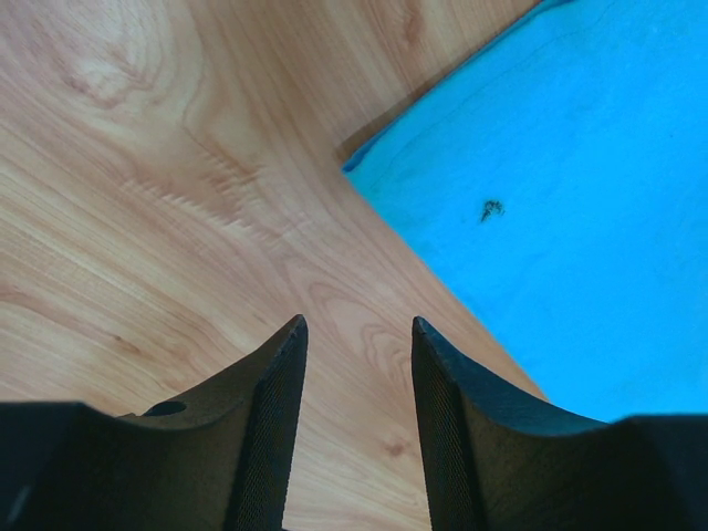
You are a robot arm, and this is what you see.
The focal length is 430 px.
The turquoise t-shirt at (553,221) and the surface at (336,47): which of them is farther from the lens? -> the turquoise t-shirt at (553,221)
The surface at (639,37) and the surface at (384,18): which of them is farther from the lens? -> the surface at (639,37)
The surface at (290,331) and the surface at (621,319): which of them is farther from the lens? -> the surface at (621,319)
